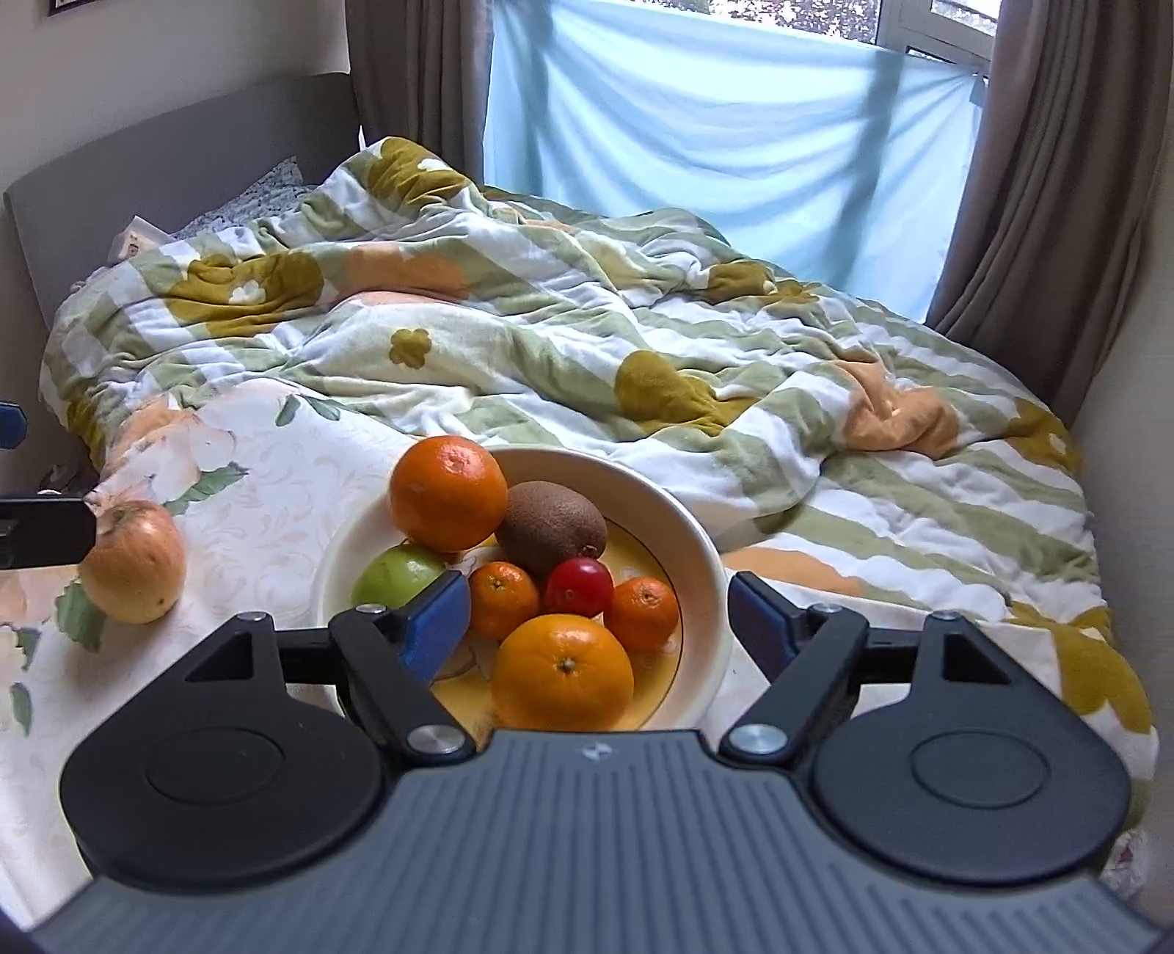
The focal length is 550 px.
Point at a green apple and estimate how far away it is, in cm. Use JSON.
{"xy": [401, 571], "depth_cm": 21.6}
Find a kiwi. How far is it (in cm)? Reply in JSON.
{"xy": [552, 525], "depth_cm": 25.4}
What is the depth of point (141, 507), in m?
0.218
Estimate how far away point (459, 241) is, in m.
0.821
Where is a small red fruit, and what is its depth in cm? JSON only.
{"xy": [580, 588], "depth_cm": 22.9}
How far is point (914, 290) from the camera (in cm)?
116.8
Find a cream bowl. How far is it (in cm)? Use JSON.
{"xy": [625, 498], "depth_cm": 29.8}
